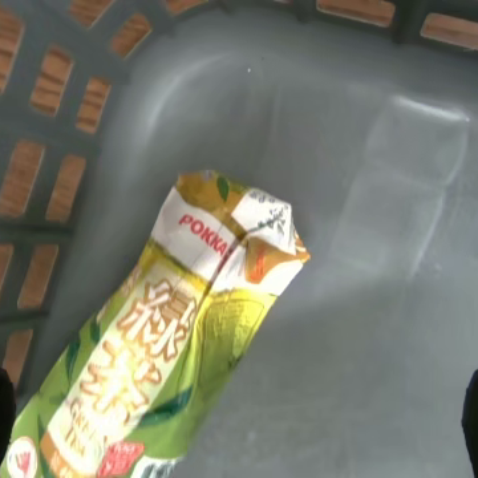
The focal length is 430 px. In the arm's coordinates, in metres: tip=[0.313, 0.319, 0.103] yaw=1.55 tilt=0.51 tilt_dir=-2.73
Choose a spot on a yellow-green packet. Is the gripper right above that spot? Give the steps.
Yellow-green packet: pixel (106, 424)
Where the gripper would land: (274, 325)
Offset right in the picture ~ -0.047 m
Offset up in the picture ~ -0.026 m
Picture right, in the arm's axes = (cos(yaw), sin(yaw)) = (cos(1.55), sin(1.55)) = (0.021, 1.000)
Picture up, in the arm's axes = (-sin(yaw), cos(yaw)) = (-1.000, 0.021)
Move = offset right * picture right + offset up * picture up = -0.047 * (0.021, 1.000) + (-0.026) * (-1.000, 0.021) = (0.025, -0.048) m
Goal = tip + move = (0.313, 0.319) + (0.025, -0.048) = (0.338, 0.271) m
Length of the move = sqrt(0.025**2 + (-0.048)**2) = 0.054 m
Lined up (within 0.02 m)? 0.054 >= 0.02, so no
